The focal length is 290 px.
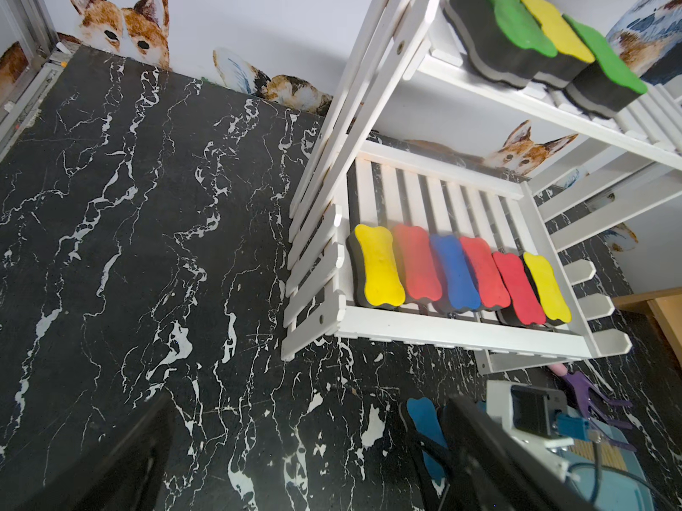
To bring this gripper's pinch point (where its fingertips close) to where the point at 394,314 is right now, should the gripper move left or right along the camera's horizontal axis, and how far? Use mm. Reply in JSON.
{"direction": "right", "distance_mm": 53}

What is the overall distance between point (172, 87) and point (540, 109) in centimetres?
49.8

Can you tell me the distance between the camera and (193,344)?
297mm

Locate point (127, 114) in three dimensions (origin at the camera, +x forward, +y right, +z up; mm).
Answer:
(381, -311, 193)

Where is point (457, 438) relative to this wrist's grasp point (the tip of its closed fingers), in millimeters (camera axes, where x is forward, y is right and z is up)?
(1, 47, -6)

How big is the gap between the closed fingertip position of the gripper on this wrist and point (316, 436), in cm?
25.1

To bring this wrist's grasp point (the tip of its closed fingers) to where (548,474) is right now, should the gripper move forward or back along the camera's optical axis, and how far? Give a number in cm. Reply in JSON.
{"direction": "back", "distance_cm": 3.0}

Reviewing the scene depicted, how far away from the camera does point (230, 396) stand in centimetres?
29.0

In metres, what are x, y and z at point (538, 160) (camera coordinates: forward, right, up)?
(0.717, 0.453, 0.208)

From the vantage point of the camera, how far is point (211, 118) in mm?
439

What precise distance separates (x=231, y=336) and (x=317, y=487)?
16.8 centimetres

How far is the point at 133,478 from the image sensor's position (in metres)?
0.08

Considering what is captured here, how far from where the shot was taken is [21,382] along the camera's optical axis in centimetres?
22.7

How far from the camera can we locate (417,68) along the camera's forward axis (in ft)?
0.55

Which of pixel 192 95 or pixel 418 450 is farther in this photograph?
pixel 192 95

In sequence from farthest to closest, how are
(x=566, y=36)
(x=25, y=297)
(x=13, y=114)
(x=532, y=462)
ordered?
(x=13, y=114) > (x=25, y=297) > (x=566, y=36) > (x=532, y=462)

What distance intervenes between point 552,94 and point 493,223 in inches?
7.67

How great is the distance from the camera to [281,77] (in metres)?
0.50

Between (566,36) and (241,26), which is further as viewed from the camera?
(241,26)

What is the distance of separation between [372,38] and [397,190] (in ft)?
0.47

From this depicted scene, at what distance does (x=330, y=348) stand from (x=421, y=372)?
0.13 metres

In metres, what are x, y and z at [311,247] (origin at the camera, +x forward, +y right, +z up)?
(0.285, -0.031, 0.008)

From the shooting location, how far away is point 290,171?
0.45 m

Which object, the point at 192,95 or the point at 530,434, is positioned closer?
the point at 530,434

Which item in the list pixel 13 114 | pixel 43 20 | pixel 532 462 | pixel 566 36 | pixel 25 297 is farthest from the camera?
pixel 43 20

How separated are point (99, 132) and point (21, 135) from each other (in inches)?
3.25

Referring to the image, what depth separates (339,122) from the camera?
0.824 feet
